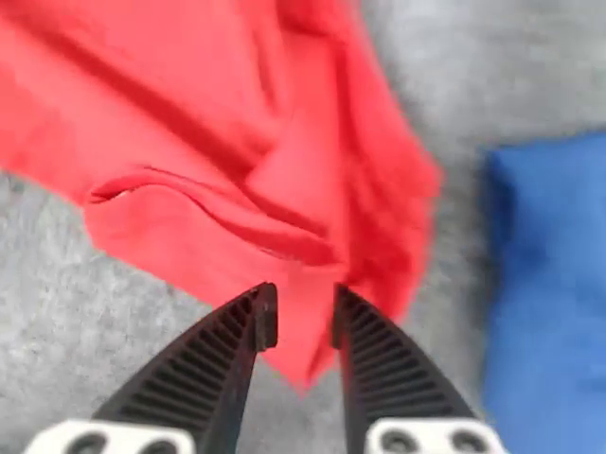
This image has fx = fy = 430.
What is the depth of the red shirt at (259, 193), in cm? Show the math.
Actual size ≈ 16.3 cm
Endpoints: (59, 193), (437, 193)
Size in pixels = 437 - 59 = 378 px
Distance from the camera = focal length × actual size / size in pixels = 430 × 16.3 / 378 = 18.5 cm
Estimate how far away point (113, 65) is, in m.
0.163
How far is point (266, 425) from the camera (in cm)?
21.4
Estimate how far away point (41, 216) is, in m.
0.183
